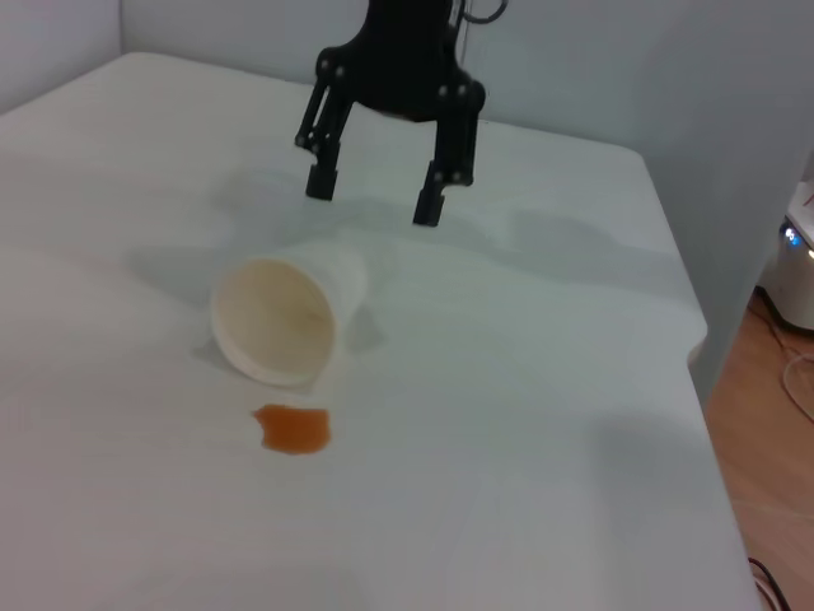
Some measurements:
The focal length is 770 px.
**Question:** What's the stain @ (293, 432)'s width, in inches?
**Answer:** 1.3 in

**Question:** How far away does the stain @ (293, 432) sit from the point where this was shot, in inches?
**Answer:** 15.2 in

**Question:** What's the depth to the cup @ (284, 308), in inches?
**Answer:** 16.2 in

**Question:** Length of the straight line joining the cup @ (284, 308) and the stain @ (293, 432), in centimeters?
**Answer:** 6.7 cm

